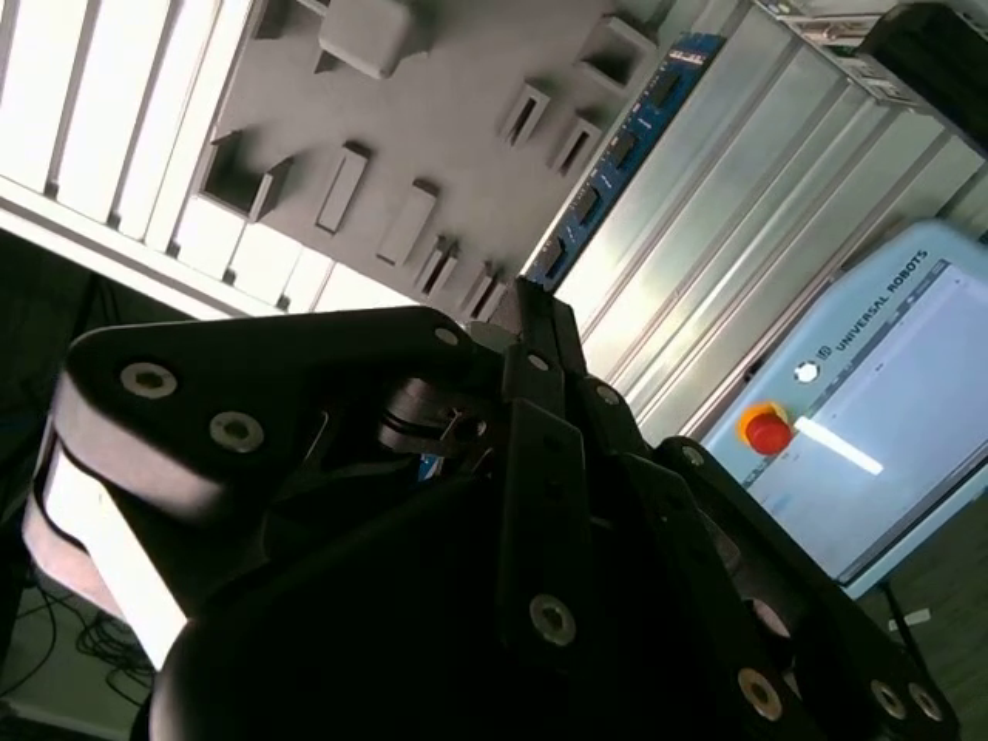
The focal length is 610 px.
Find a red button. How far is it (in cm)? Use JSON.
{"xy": [769, 436], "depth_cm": 42.7}
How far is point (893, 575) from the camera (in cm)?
177.7
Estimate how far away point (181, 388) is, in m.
0.07
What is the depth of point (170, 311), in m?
1.29
